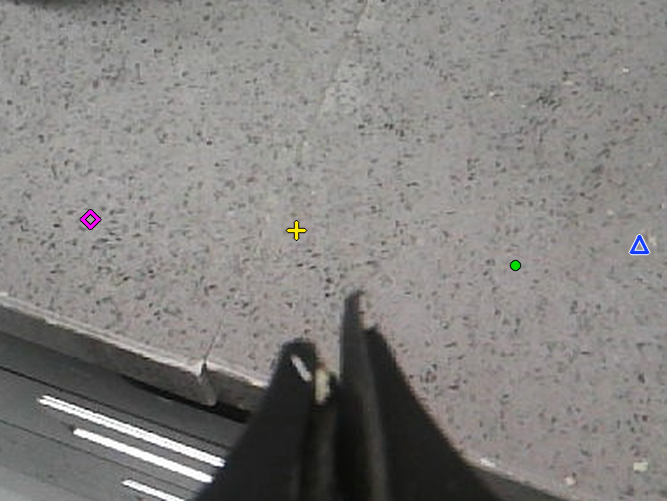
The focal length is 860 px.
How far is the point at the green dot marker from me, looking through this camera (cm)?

31 cm.

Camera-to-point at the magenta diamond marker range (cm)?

31 cm.

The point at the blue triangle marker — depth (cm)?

31 cm.

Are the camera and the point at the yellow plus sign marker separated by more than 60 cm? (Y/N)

N.

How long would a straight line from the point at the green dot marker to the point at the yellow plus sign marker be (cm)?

8 cm.

